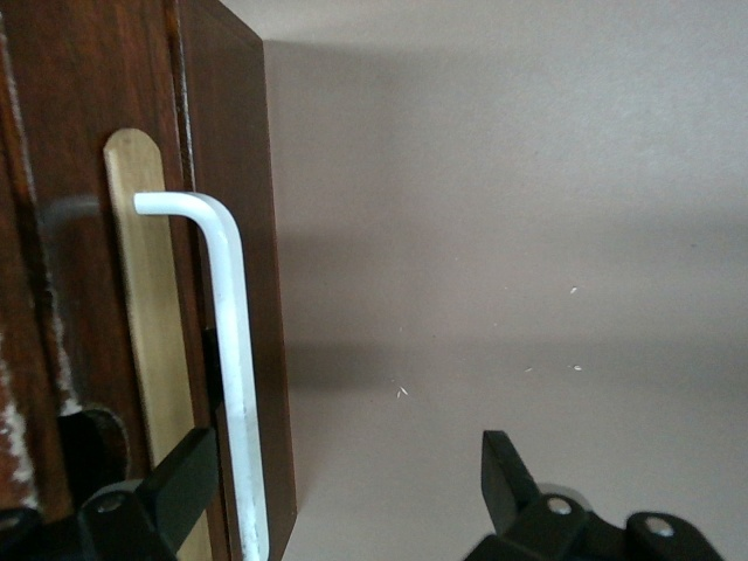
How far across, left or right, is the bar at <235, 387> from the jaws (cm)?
left: 4.0 centimeters
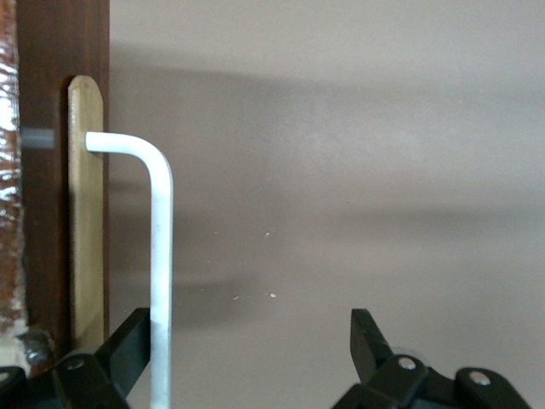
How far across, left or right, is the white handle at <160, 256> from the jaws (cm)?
left: 3.4 centimeters
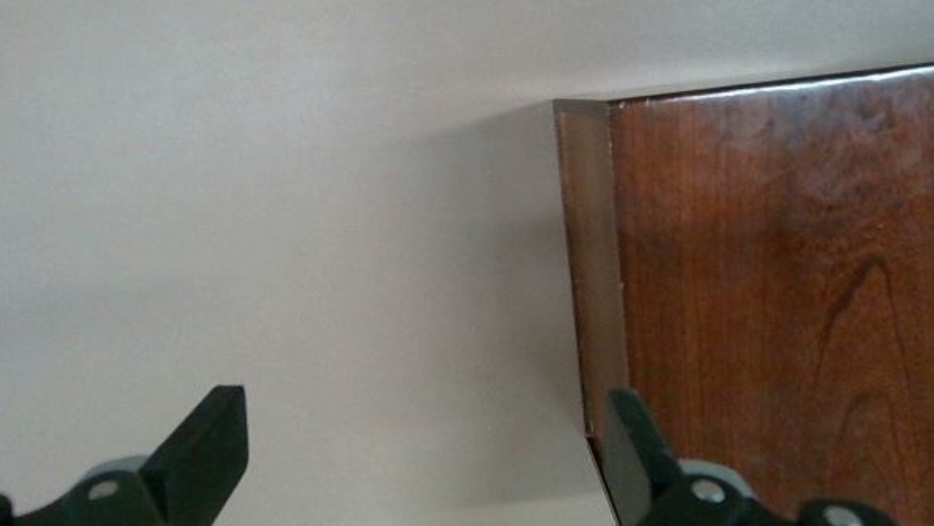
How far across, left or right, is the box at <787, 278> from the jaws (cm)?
right: 21.1 centimeters
